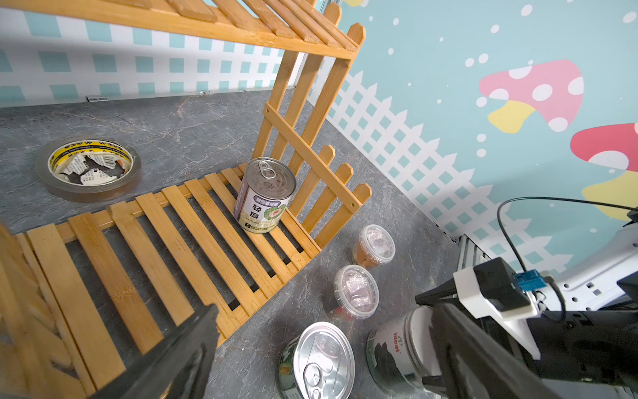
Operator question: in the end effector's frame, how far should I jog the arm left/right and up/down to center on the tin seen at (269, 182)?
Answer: 7.4 cm left, then 3.9 cm down.
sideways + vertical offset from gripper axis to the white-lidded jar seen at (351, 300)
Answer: 4.0 cm right, then 17.3 cm down.
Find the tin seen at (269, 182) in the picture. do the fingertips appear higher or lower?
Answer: Lower.
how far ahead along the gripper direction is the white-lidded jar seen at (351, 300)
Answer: ~14.9 cm.
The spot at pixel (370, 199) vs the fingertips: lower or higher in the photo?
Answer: Higher.
